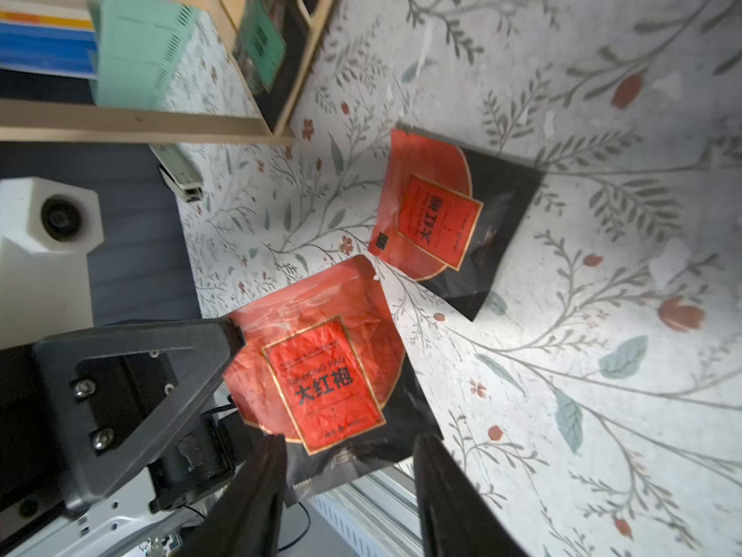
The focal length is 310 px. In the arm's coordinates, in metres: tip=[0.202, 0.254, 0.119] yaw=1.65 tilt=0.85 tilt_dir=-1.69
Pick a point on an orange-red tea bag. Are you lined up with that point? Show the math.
Orange-red tea bag: at (321, 367)
Going straight down, the gripper lands at: (514, 328)
Gap right in the picture ≈ -0.034 m
Gap up in the picture ≈ 0.006 m, ignoring height (the point only appears below the landing spot because of the viewpoint)
Picture right, in the arm's axes = (cos(yaw), sin(yaw)) = (cos(1.65), sin(1.65)) = (-0.079, 0.997)
Picture up, in the arm's axes = (-sin(yaw), cos(yaw)) = (-0.997, -0.079)
Move = gap right × picture right + gap up × picture up = -0.034 × (-0.079, 0.997) + 0.006 × (-0.997, -0.079) = (-0.003, -0.034) m
Target = tip + move = (0.202, 0.254) + (-0.003, -0.034) = (0.199, 0.220) m
Length of the move = √((-0.003)² + (-0.034)²) = 0.034 m
Lined up (within 0.02 m)? 0.034 ≥ 0.02, so no
